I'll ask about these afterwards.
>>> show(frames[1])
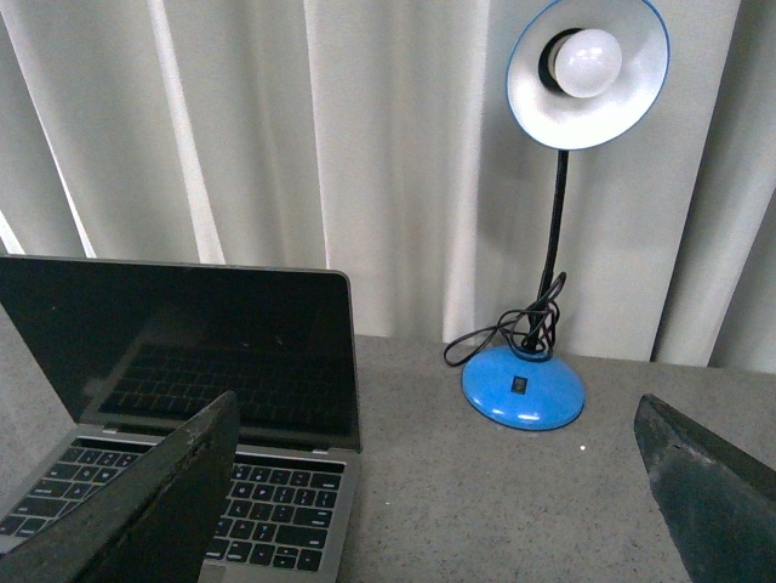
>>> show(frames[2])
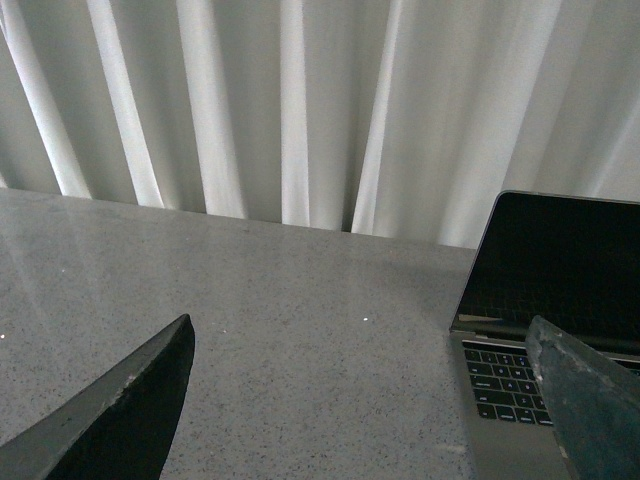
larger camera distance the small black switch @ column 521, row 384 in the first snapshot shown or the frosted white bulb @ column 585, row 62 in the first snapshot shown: small black switch
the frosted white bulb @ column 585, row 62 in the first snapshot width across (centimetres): 4.8
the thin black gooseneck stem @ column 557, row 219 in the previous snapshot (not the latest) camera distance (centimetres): 49.9
